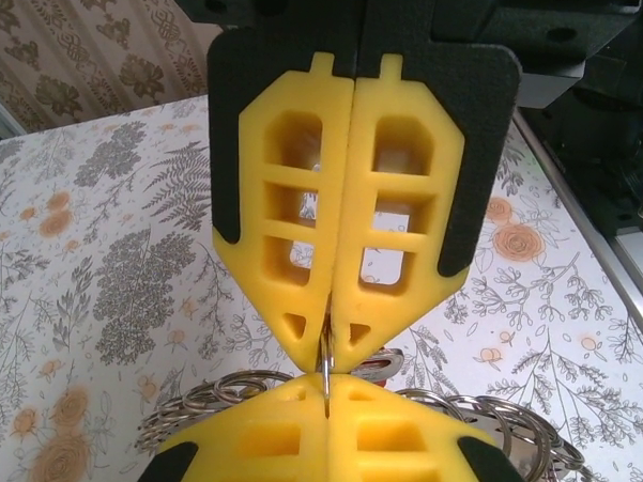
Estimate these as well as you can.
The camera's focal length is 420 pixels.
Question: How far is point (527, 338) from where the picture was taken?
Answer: 0.302 meters

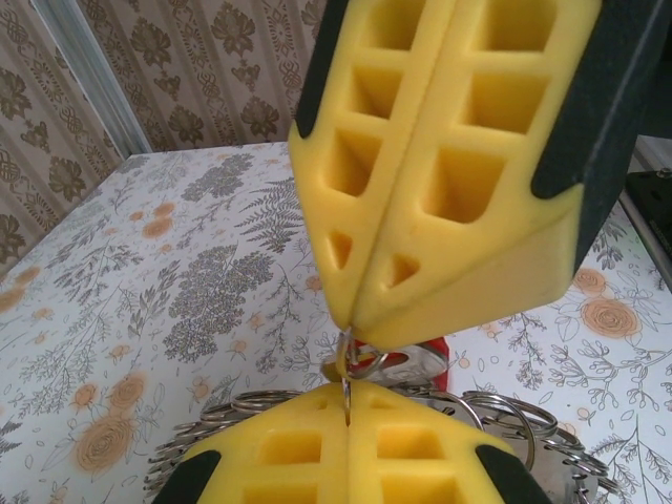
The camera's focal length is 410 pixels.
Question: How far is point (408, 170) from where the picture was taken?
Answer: 0.062 meters

